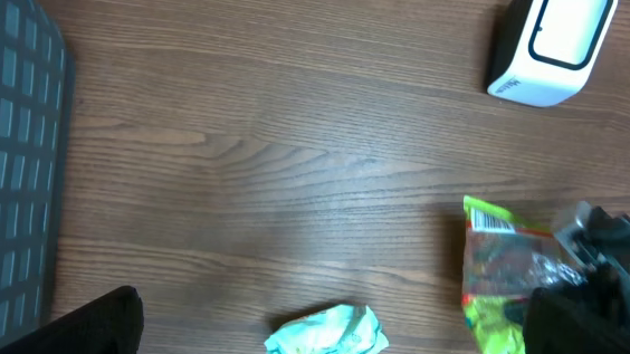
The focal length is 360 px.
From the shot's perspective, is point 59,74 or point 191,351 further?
point 191,351

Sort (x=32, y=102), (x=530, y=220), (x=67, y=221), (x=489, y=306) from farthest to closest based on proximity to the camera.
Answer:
(x=530, y=220) → (x=67, y=221) → (x=489, y=306) → (x=32, y=102)

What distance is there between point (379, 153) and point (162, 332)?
297mm

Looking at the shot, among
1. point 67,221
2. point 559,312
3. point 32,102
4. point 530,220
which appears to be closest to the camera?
point 559,312

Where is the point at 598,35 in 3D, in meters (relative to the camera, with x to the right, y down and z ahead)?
(0.293, -0.147, 0.361)

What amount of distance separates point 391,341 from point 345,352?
7.2 cm

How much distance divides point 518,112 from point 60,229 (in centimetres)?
52.4

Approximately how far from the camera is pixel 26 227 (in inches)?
11.94

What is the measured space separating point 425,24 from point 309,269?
31.5cm

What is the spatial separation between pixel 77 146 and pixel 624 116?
2.112ft

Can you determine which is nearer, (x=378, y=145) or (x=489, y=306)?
(x=489, y=306)

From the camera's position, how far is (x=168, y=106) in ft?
1.279

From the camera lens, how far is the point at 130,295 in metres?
0.090

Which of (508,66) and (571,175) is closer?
(508,66)

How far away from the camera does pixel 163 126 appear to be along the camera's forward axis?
1.273 feet

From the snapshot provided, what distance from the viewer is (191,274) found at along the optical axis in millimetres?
380

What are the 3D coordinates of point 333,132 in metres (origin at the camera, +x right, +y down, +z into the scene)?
(0.021, -0.050, 0.405)

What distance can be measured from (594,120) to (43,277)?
63.5cm

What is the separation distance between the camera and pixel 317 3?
0.414 metres

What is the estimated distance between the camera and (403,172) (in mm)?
410

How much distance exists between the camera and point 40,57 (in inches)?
12.23

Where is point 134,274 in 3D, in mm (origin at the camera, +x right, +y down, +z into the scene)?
(-184, 99, 375)

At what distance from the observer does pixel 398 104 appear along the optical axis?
415 millimetres
